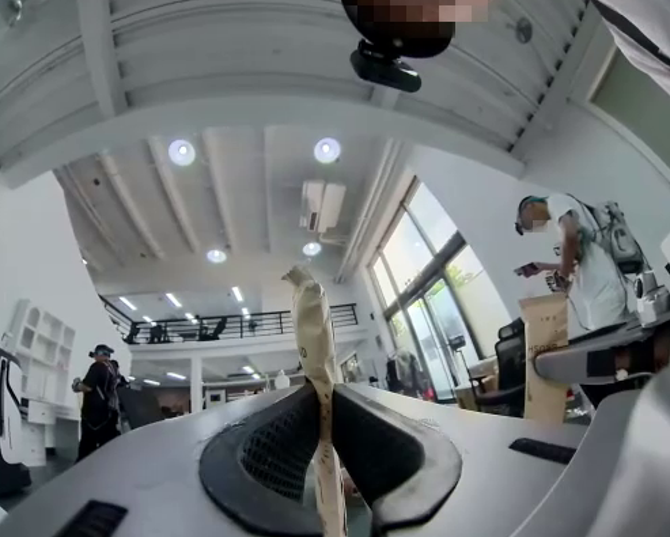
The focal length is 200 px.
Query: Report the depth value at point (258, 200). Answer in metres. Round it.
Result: Maybe 5.04 metres.
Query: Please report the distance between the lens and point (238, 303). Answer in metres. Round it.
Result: Estimated at 5.98 metres.
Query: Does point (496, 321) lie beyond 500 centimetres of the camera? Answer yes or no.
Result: no
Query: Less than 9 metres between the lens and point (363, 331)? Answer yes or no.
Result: yes
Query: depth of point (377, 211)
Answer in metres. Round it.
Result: Roughly 4.87 metres.
